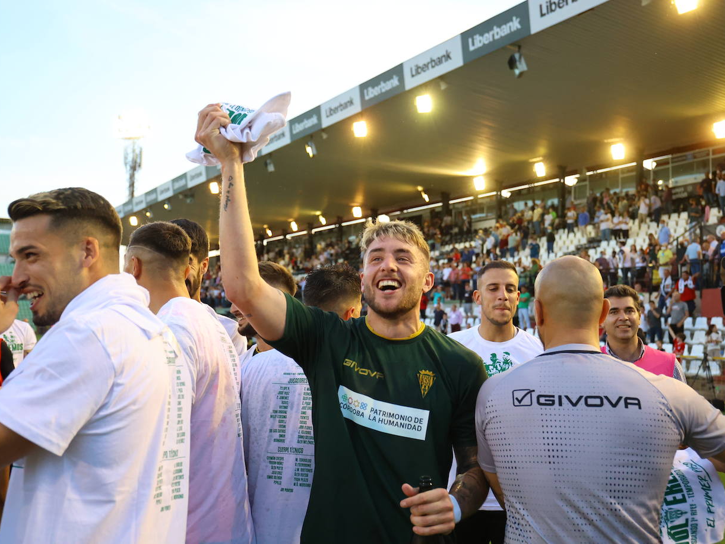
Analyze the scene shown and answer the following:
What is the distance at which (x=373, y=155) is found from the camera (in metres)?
21.6

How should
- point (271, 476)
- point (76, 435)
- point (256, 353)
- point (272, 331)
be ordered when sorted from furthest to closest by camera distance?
point (256, 353)
point (271, 476)
point (272, 331)
point (76, 435)

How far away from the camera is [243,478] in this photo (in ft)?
8.45

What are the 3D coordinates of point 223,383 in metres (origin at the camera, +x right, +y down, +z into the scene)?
(-0.56, 0.45, 2.55)

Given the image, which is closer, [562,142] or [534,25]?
[534,25]

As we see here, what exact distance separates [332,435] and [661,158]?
75.7 feet

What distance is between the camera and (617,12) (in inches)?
450

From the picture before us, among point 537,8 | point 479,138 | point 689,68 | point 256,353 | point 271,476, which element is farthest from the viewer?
point 479,138

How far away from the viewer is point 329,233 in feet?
118

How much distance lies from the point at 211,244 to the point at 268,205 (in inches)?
498

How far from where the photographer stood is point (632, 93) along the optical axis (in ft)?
51.7

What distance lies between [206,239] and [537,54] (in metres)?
11.8

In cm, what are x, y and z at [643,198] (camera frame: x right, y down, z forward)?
(864, -226, 1939)

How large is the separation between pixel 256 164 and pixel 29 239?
69.9 ft

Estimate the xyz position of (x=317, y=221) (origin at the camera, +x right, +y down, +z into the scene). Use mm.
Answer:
(-2520, -2832, 35121)

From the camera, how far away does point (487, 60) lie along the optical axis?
1371 cm

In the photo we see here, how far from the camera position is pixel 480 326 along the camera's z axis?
4575 mm

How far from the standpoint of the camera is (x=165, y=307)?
8.48ft

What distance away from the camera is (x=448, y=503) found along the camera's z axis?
2034 mm

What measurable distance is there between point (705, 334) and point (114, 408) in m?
15.2

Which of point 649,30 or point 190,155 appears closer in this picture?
point 190,155

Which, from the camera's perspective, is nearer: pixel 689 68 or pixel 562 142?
pixel 689 68

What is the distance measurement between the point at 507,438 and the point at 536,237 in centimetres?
2032
